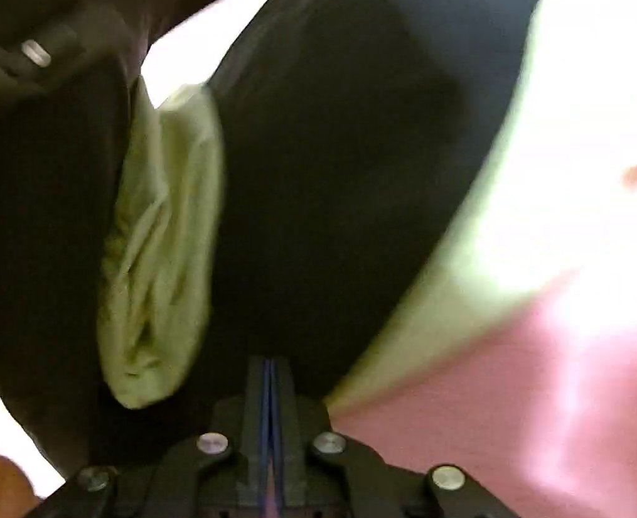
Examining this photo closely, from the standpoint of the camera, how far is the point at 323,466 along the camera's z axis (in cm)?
7.0

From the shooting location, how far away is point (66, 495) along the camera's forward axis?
51mm

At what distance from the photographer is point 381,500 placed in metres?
0.058

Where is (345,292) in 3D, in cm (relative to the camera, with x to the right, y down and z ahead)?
(0.9, 1.1, 12.2)

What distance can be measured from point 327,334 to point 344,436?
0.156ft

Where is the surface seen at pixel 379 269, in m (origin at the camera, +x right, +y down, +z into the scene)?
(0.019, 0.003, 0.121)

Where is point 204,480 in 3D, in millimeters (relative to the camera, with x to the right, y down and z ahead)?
(-21, 44, 64)

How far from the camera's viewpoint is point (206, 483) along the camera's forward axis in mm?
64

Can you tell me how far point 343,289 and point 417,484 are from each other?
6.8 centimetres

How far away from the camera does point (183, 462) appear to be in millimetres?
65

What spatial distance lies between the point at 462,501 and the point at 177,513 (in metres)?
0.052

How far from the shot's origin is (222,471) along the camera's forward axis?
0.068m

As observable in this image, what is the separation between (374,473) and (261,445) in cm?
2.6

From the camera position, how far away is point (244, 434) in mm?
78

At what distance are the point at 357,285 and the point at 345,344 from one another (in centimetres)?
1.9

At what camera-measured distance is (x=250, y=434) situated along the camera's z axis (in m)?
0.078

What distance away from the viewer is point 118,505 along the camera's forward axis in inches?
2.15
